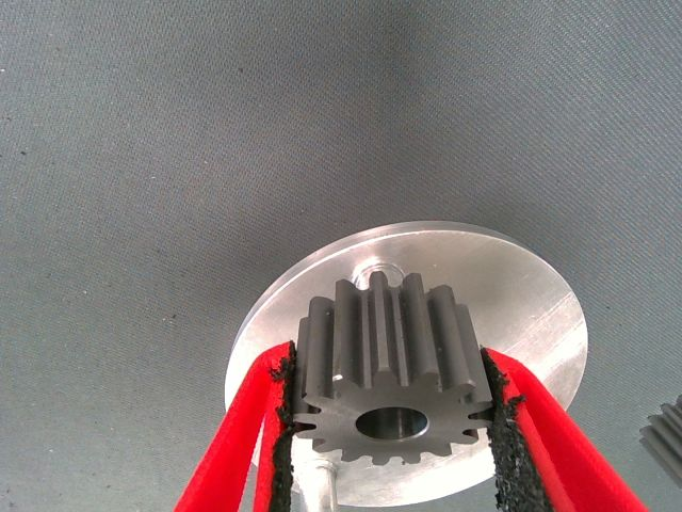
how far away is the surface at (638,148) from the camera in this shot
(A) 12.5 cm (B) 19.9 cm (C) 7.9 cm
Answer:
A
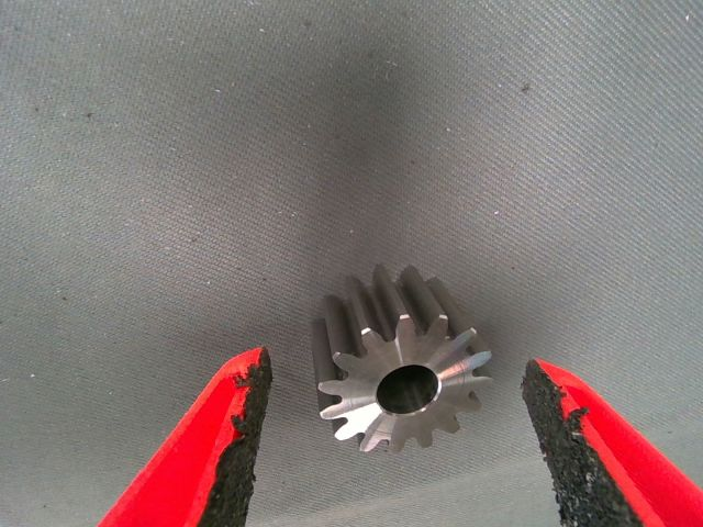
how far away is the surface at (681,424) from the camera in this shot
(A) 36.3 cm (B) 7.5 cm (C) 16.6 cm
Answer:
C
